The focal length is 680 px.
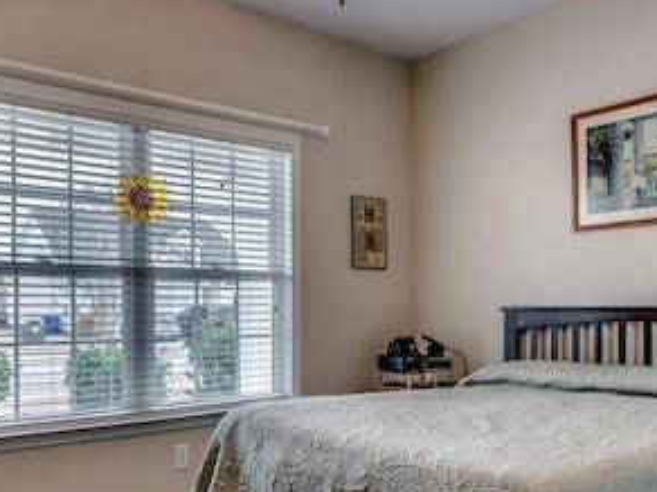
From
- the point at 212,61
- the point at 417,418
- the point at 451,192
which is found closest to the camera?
the point at 417,418

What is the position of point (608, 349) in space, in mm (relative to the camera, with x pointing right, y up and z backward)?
(1343, -508, -3387)

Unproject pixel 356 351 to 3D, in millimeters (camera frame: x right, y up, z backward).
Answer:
(159, -648, -4122)

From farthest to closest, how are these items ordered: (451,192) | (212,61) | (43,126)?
1. (451,192)
2. (212,61)
3. (43,126)

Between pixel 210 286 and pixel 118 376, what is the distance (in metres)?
0.67

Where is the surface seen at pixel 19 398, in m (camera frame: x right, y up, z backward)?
(-1.33, -0.66, -2.79)

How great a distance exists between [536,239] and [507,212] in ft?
0.80

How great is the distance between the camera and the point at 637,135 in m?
3.41

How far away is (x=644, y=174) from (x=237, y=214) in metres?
2.01

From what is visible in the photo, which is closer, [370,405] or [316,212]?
[370,405]

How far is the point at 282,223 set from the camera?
3.82 m

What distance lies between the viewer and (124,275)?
3154 mm

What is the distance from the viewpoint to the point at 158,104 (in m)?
3.30

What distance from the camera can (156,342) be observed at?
3.24 meters

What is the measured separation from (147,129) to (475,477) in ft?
7.69

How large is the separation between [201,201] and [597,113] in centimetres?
205

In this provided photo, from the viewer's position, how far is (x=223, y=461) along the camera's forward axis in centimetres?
241

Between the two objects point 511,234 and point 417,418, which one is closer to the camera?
point 417,418

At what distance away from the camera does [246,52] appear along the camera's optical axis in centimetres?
369

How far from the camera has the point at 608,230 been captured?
3514mm

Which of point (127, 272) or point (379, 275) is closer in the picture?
point (127, 272)

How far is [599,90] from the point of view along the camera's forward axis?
3.58 m

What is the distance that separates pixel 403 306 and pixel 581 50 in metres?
1.78
